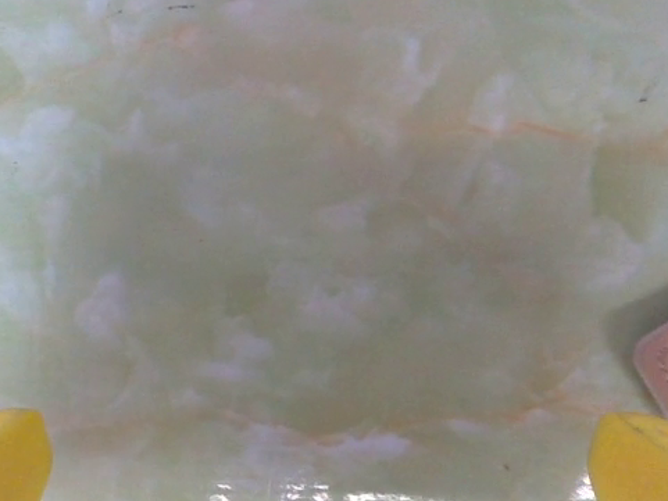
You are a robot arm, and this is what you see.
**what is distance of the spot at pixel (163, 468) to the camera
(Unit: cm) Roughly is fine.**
12

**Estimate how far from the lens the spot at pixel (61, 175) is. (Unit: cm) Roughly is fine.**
12

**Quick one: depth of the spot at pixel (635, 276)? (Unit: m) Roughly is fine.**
0.11

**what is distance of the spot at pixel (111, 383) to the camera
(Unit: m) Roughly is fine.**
0.12

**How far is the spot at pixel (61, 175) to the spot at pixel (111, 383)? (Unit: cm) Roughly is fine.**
5

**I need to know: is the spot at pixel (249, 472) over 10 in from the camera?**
No

